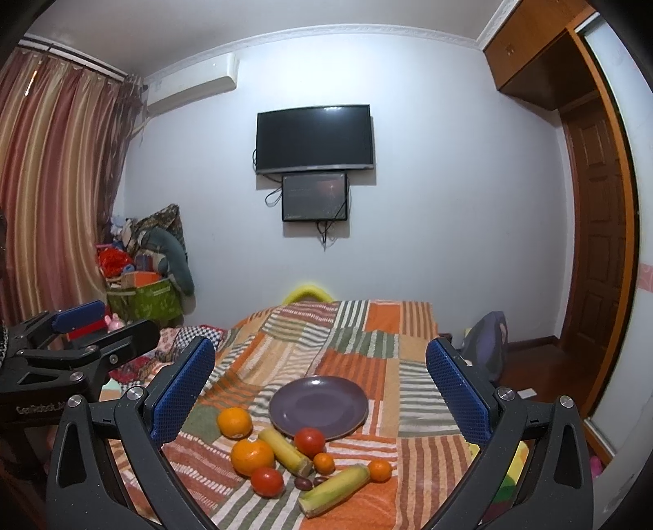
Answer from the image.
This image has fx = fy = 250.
The depth offset of the bag at <488, 343> relative to the purple plate at <318, 404> is 78.6 cm.
The surface at <242, 441> is at a depth of 30.6 cm.
The surface at <218, 388> sits 49.3 cm from the camera.
Of the surface at <302, 370> and the surface at <382, 188>, the camera is closer to the surface at <302, 370>.
Seen from the camera, the surface at <178, 300> lies at a depth of 167.9 cm.
Looking through the camera, the surface at <153, 127> is about 157.9 cm away.
Relative to the camera, the surface at <422, 446> sits at a depth of 32.0 cm.
